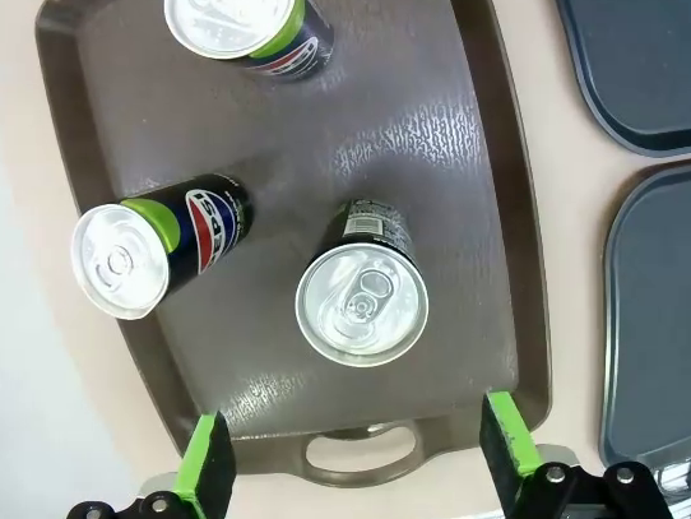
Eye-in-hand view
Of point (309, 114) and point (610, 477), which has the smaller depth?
point (610, 477)
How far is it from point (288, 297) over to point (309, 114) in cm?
12.1
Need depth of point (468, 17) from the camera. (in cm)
24.3
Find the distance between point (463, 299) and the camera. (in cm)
29.8
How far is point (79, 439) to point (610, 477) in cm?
45.8
